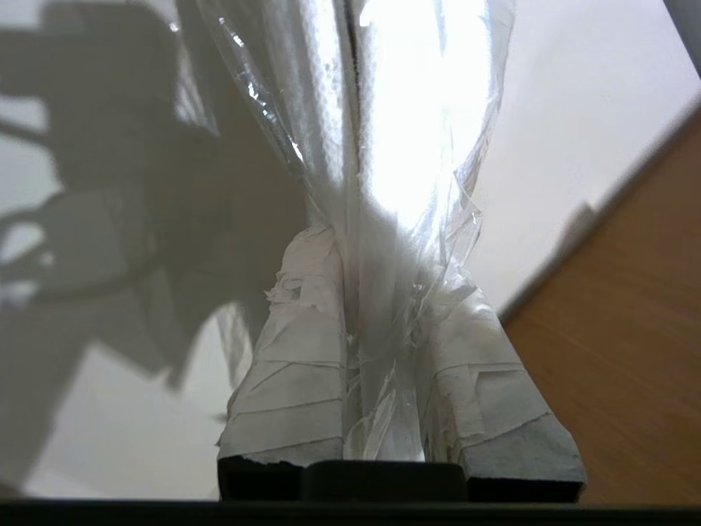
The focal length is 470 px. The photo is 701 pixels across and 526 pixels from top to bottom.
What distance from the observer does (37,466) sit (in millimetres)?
434

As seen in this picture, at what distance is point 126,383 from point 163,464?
0.320 feet

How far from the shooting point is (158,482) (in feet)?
1.563

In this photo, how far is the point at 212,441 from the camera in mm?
482

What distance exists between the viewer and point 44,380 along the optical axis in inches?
16.51

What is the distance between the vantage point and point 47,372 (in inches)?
16.46

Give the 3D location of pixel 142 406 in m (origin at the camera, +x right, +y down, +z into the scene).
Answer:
(-0.203, 0.139, 0.452)

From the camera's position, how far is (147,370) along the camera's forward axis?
44.5cm

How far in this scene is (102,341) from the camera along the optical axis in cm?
42.7

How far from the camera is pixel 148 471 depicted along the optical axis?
471 millimetres

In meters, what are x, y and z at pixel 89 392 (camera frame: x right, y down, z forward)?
(-0.245, 0.121, 0.434)

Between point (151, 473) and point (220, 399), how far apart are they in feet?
0.340

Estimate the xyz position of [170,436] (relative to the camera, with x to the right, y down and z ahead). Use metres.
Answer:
(-0.181, 0.174, 0.469)

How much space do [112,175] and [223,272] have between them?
12.4 cm

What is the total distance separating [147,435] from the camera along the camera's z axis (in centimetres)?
46.1
